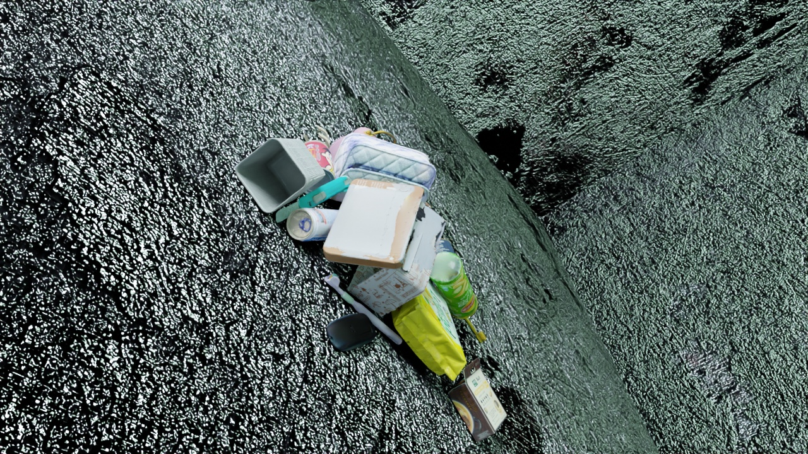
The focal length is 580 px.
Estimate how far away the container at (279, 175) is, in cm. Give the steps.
Edges: (248, 192), (308, 150)
True span across the view: about 11.7 cm
Apparent span = sqrt((308 - 248)^2 + (192 - 150)^2) = 73 px
Depth = focal length * true span / apparent span = 580 * 11.7 / 73 = 93.0 cm
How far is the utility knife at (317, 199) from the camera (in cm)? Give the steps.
Edges: (275, 218), (349, 180)
True span across the view: about 14.2 cm
Apparent span = sqrt((349 - 275)^2 + (218 - 180)^2) = 83 px
Depth = focal length * true span / apparent span = 580 * 14.2 / 83 = 99.2 cm
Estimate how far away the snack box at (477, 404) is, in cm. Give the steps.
Edges: (464, 369), (495, 432)
True span across the view: about 13.3 cm
Apparent span = sqrt((495 - 464)^2 + (432 - 369)^2) = 70 px
Depth = focal length * true span / apparent span = 580 * 13.3 / 70 = 110.2 cm
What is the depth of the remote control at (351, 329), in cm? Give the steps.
Edges: (330, 341), (372, 323)
True span across the view: about 7.0 cm
Apparent span = sqrt((372 - 330)^2 + (341 - 323)^2) = 46 px
Depth = focal length * true span / apparent span = 580 * 7.0 / 46 = 88.3 cm
